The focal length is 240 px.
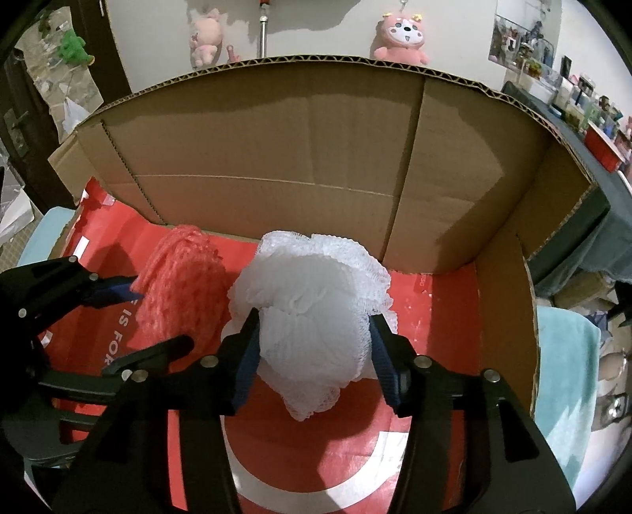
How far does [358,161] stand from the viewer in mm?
110

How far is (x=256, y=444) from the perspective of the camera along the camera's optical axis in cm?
11.5

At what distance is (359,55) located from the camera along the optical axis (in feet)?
2.172

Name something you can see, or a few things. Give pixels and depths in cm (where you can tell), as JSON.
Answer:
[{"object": "white mesh bath pouf", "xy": [312, 312]}, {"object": "cardboard box", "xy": [277, 158], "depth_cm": 12.1}]

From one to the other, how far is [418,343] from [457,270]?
2.38 inches

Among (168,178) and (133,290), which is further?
(168,178)

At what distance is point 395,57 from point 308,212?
2.563 ft

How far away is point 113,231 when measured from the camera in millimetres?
184

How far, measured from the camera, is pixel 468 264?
0.149 metres

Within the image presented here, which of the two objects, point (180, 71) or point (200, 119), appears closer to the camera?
point (200, 119)

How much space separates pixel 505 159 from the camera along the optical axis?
80 mm

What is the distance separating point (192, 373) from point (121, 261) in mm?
196

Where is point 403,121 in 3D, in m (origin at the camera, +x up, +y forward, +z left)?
(0.055, 0.086, -0.037)

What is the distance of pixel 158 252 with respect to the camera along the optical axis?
0.429 feet

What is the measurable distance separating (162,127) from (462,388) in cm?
19.5

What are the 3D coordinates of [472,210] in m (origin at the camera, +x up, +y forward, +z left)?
(0.023, 0.111, -0.086)

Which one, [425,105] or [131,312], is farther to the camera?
[131,312]

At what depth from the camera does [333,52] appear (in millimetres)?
674
